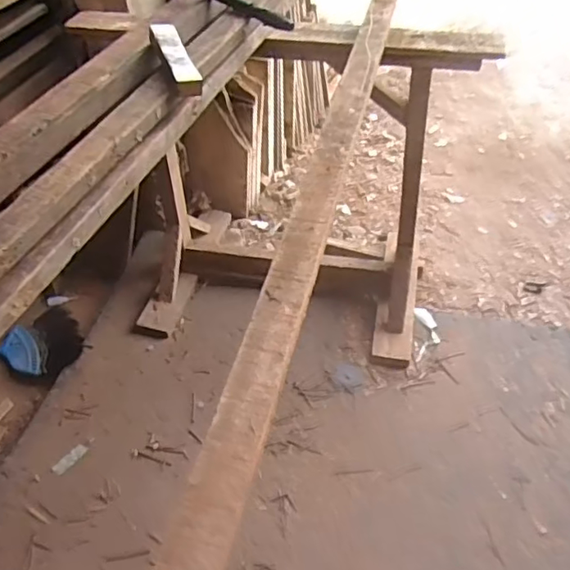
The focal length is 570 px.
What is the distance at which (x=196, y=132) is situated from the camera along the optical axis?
1895 mm

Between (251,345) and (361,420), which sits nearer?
(251,345)

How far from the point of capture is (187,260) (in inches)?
69.48

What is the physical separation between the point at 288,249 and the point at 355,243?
1.168 m

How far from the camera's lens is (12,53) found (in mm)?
1422

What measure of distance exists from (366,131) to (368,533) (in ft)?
5.342

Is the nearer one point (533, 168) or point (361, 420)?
point (361, 420)

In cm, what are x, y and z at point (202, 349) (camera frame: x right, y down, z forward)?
(-23.9, 18.7, 166.6)

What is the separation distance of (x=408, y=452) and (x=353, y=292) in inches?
19.43

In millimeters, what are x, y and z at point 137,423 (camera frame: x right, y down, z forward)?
(-375, 354, 1463)

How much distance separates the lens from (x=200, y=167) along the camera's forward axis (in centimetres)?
194.1

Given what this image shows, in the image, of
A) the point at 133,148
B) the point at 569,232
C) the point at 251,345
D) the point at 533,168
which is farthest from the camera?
the point at 533,168

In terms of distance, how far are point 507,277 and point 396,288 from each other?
18.92 inches

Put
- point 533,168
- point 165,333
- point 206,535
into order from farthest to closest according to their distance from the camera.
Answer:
point 533,168, point 165,333, point 206,535

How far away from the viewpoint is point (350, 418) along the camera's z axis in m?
1.490

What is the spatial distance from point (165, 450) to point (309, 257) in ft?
2.809

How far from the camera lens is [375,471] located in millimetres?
1403

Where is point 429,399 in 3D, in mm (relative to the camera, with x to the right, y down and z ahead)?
(388, 307, 1540)

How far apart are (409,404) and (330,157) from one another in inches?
33.08

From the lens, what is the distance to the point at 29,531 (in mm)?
1271

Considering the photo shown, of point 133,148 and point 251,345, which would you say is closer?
point 251,345

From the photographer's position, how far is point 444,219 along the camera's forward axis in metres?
2.073

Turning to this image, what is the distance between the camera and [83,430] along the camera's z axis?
4.750 ft
